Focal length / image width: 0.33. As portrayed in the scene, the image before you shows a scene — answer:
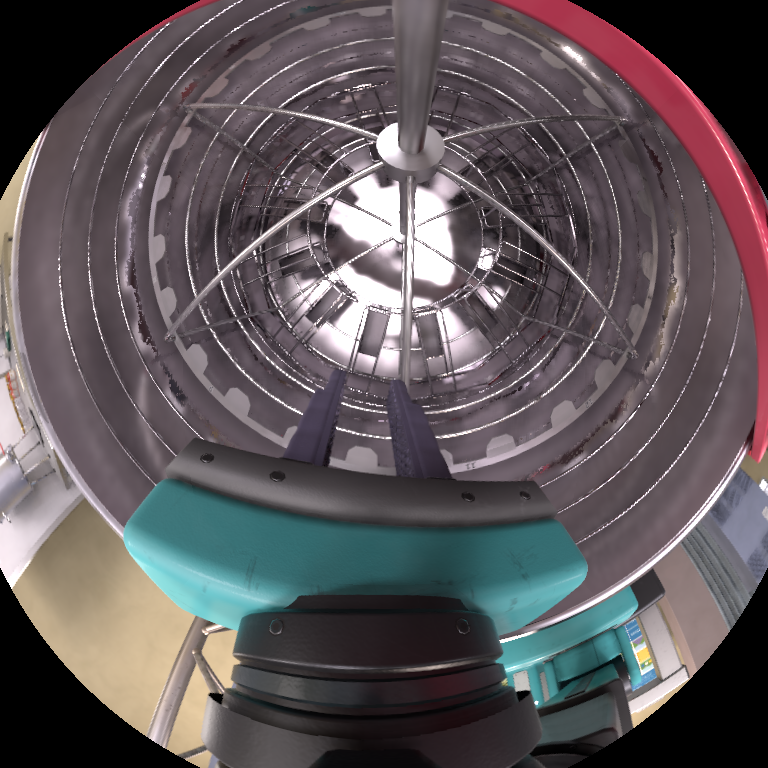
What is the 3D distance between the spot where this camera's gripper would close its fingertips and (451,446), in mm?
234

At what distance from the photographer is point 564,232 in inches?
16.02

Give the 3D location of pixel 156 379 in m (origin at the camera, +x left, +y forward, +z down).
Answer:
(0.283, 0.230, -0.006)

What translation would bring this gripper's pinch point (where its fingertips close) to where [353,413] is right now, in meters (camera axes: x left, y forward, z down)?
(0.044, 0.275, 0.053)

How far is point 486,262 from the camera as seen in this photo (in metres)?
0.494

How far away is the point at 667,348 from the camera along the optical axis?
0.177m

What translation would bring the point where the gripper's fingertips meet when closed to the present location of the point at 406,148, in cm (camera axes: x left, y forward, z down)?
(-3.2, -6.8, -18.8)

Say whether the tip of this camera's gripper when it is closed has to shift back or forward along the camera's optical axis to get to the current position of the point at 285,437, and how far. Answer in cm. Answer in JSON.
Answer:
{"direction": "forward", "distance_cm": 8.5}

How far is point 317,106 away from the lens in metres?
0.306

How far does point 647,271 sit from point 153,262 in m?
0.650

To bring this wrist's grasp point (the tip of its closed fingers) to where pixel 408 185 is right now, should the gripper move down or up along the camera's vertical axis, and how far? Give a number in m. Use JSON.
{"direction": "up", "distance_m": 0.169}

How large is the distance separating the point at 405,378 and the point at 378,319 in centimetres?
35.7

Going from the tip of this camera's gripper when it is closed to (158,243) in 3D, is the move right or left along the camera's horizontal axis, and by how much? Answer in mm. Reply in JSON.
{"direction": "left", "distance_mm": 282}

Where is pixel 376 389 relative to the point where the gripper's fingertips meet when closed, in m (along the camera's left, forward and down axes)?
(0.004, 0.404, 0.010)

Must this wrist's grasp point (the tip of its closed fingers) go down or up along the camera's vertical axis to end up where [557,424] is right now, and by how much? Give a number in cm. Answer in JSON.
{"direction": "down", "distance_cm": 4.7}

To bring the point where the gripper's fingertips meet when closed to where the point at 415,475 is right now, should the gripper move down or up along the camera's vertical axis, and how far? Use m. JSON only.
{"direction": "down", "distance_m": 0.033}

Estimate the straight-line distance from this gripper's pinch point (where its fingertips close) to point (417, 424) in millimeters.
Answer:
79

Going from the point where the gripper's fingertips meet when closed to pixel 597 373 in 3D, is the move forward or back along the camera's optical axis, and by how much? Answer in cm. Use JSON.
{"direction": "forward", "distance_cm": 3.0}

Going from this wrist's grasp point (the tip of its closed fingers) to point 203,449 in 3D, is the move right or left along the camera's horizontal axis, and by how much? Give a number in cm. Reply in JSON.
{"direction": "left", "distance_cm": 4.4}
